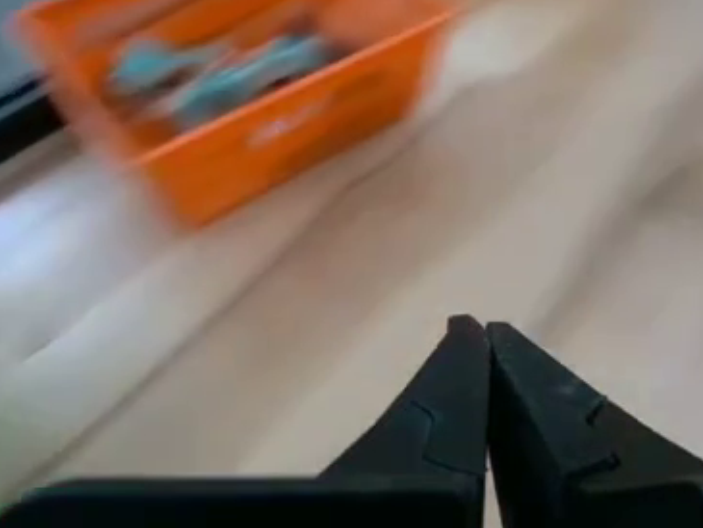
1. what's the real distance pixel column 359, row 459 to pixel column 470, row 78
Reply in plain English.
Roughly 27.5 centimeters.
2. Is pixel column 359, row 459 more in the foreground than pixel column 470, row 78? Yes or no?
yes
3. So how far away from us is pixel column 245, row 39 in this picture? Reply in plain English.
Somewhere near 31.7 centimeters.
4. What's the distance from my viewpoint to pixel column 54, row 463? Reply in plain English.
21.3 centimeters or so.
